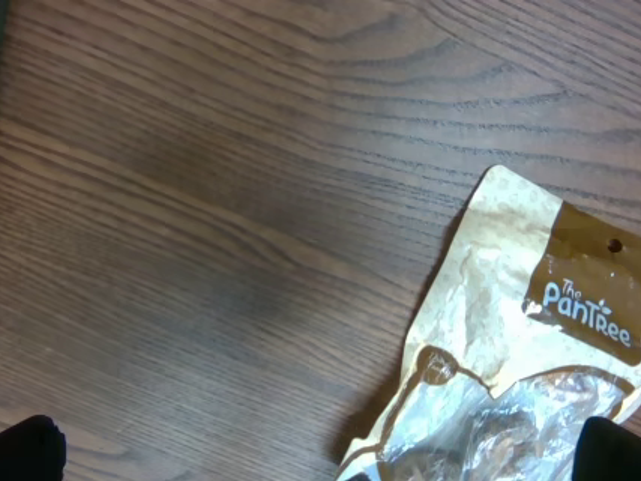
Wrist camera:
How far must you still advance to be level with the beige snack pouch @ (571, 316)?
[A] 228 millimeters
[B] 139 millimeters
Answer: B
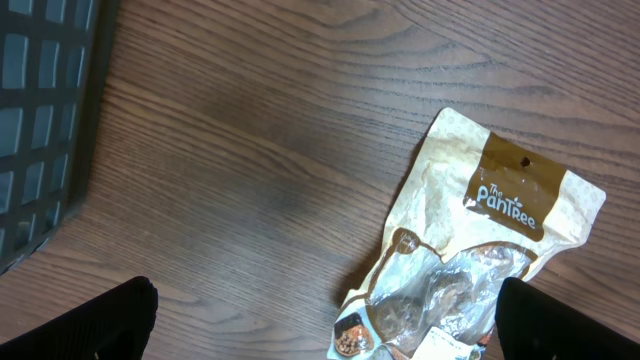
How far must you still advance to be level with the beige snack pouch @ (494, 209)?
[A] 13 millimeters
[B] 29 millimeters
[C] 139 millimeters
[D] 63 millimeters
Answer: C
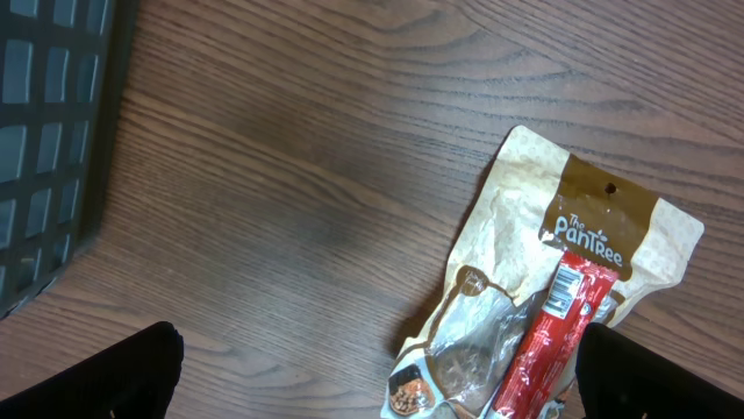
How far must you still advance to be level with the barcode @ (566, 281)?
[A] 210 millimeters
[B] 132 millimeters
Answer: B
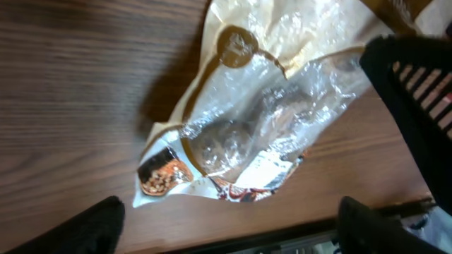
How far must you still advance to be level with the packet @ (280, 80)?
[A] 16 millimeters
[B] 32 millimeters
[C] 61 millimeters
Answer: C
